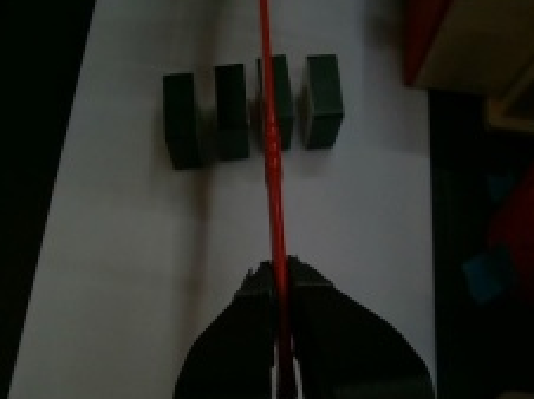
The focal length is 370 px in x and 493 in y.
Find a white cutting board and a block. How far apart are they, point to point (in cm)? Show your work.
White cutting board: at (140, 256), depth: about 26.0 cm
Block: at (232, 102), depth: about 25.0 cm
Offset in the image plane: about 10.2 cm
Depth offset = 26.0 - 25.0 = 1.0 cm
Straight-line distance = sqrt(offset in the image plane^2 + depth offset^2) = sqrt(10.2^2 + 1.0^2) = 10.2 cm
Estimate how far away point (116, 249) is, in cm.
26.0
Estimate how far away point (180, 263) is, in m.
0.260
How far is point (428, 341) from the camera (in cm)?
25.5
